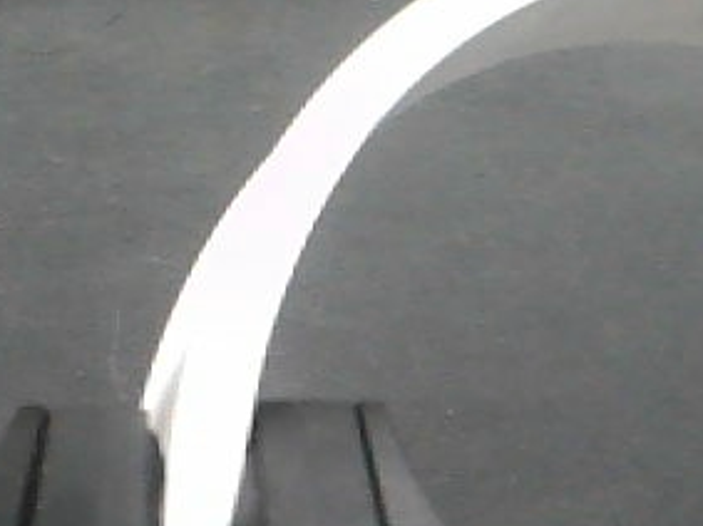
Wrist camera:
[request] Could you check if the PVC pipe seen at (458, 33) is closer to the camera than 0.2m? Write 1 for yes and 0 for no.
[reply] 1
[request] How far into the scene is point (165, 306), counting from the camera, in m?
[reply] 0.56m
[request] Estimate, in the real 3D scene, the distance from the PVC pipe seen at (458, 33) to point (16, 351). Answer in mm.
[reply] 424mm
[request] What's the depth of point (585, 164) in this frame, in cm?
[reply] 71cm
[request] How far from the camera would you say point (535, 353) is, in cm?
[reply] 55cm
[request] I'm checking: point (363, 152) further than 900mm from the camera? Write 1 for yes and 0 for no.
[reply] 0
